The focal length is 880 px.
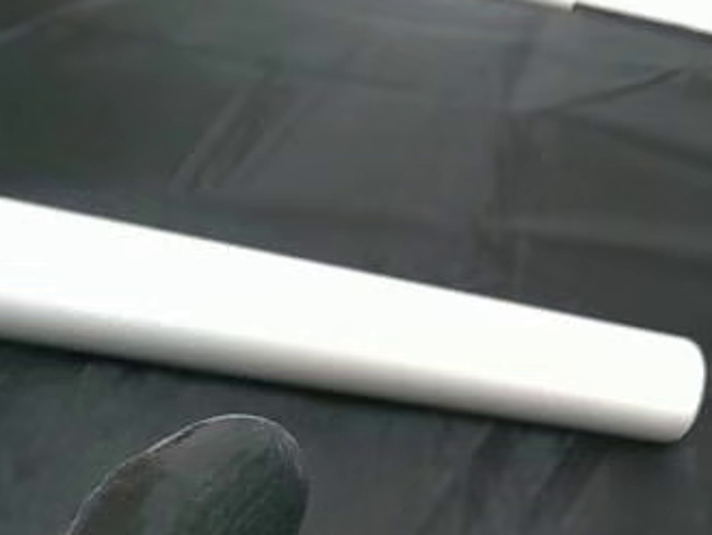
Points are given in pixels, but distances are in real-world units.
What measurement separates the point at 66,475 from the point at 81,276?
5.0cm

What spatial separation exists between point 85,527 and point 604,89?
15.89 inches

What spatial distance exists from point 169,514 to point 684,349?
0.160 meters

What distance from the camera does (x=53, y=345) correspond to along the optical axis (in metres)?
0.195

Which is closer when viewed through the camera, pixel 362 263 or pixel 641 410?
pixel 641 410

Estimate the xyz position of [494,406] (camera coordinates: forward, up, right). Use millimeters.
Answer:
(191, -31, 31)

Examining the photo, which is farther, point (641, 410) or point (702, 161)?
point (702, 161)

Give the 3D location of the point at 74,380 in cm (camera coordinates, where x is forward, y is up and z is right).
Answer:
(18.6, -2.3, -5.7)

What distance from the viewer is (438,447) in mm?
183

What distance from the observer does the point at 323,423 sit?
0.186 meters

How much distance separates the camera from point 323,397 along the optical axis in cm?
19.3

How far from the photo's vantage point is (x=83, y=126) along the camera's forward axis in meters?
0.296

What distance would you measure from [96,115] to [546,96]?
202mm

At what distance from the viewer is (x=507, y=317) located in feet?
0.648

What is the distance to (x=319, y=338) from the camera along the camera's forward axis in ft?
0.636

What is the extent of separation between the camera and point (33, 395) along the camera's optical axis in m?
0.181

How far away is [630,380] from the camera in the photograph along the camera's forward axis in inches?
7.63

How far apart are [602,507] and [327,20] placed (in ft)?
1.132

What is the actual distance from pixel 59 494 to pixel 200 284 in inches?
2.21

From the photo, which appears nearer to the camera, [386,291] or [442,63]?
[386,291]

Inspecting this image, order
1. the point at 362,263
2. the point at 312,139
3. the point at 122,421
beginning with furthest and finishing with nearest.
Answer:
the point at 312,139, the point at 362,263, the point at 122,421

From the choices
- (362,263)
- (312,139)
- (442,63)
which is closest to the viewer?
(362,263)

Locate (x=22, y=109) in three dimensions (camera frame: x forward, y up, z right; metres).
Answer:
(0.300, 0.049, -0.105)
